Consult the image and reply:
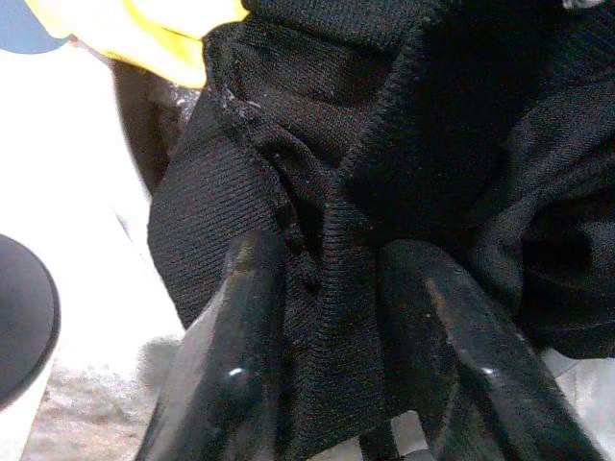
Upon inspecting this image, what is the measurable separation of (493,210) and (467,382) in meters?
0.064

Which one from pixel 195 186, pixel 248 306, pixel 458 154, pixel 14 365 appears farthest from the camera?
pixel 14 365

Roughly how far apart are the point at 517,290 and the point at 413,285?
0.050 m

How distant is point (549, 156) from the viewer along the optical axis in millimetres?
97

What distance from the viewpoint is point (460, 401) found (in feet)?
0.198

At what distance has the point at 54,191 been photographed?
2.229 ft

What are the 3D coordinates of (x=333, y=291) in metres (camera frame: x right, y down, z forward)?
(0.006, 0.015, 0.097)

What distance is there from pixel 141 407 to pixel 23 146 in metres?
0.495

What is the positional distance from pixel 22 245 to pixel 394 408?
0.715 meters

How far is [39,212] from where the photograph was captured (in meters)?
0.667

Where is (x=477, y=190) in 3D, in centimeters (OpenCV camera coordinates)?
(4.4, -1.0, 10.4)

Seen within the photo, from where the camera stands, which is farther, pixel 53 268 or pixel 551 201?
pixel 53 268

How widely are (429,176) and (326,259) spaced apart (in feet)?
0.105

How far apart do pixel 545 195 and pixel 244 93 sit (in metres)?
0.086

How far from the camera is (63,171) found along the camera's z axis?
0.690 metres

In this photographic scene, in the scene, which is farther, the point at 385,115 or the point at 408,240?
the point at 408,240

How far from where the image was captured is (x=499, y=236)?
4.39 inches

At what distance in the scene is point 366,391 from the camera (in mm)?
105

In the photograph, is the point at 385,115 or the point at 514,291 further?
the point at 514,291

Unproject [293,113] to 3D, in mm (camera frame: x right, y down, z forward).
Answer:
(-5, -31, 106)

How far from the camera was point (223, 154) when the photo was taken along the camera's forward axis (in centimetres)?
11.7

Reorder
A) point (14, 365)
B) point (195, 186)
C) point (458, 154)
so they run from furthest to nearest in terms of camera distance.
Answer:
point (14, 365), point (195, 186), point (458, 154)

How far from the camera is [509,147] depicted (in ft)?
0.323
